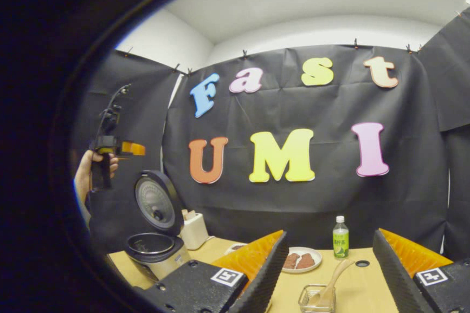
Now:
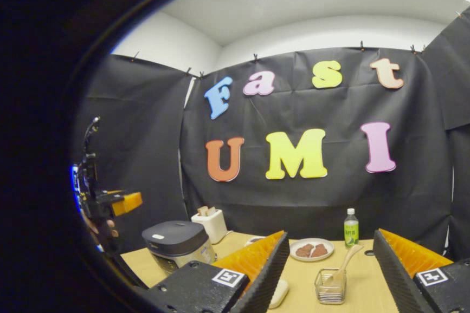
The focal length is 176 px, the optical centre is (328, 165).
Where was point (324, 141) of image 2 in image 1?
[312, 142]
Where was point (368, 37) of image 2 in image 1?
[362, 35]
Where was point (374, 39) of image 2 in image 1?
[369, 37]
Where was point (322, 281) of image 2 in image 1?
[307, 299]
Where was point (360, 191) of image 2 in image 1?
[349, 196]
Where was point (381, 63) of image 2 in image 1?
[375, 61]
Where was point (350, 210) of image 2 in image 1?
[339, 218]
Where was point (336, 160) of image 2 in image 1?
[324, 162]
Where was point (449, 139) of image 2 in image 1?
[445, 141]
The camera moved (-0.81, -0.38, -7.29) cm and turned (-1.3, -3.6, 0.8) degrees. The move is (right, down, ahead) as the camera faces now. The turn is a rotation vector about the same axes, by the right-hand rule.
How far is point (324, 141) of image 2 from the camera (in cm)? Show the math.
Same point in image 1: (312, 142)
Lens distortion: small
Corrected for the turn = (312, 142) rotated by (1.3, 3.6, -0.8) degrees = (323, 138)
Shift in y = 138 − 141 = -3 px, too small to triangulate
Depth ≈ 100.2 cm
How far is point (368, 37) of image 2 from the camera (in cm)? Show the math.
Same point in image 1: (362, 35)
Lens distortion: too large to triangulate
Depth ≈ 102.4 cm
